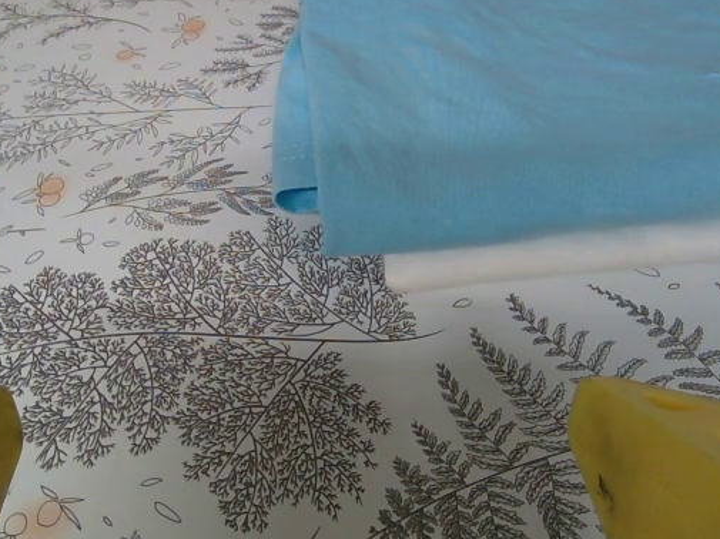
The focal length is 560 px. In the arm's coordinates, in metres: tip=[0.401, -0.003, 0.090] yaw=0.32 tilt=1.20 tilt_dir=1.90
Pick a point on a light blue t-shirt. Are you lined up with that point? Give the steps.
Light blue t-shirt: pixel (498, 69)
Where the gripper would land if lowered straight down: (308, 525)
Error right in the image: about 0.079 m
Error up in the image: about 0.141 m
Image right, in the arm's axes = (cos(yaw), sin(yaw)) = (cos(0.32), sin(0.32)) = (0.949, 0.315)
Image up, in the arm's axes = (-sin(yaw), cos(yaw)) = (-0.315, 0.949)
Move = error right * image right + error up * image up = 0.079 * (0.949, 0.315) + 0.141 * (-0.315, 0.949) = (0.031, 0.159) m
Goal = tip + move = (0.401, -0.003) + (0.031, 0.159) = (0.432, 0.156) m
Length of the move = sqrt(0.031^2 + 0.159^2) = 0.162 m
Lined up (within 0.02 m)? 0.162 >= 0.02, so no
